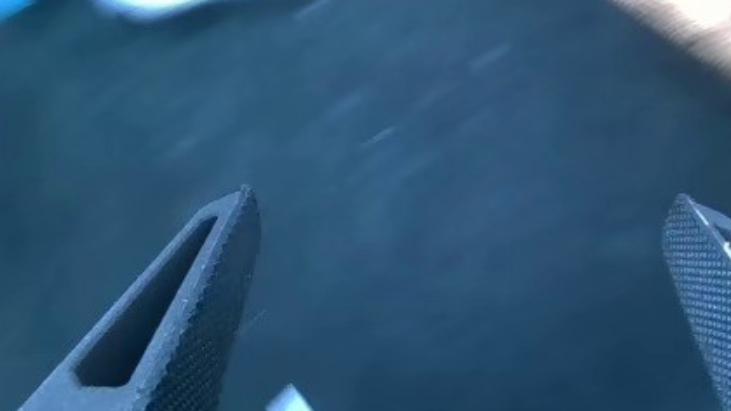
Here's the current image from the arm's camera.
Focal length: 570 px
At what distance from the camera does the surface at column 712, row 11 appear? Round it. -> 26 centimeters.
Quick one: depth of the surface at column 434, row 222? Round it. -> 28 centimeters.
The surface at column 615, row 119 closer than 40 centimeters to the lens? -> Yep.
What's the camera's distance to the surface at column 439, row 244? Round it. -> 28 centimeters.
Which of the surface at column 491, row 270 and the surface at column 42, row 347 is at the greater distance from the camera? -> The surface at column 42, row 347.
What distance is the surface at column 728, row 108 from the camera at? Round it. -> 25 centimeters.
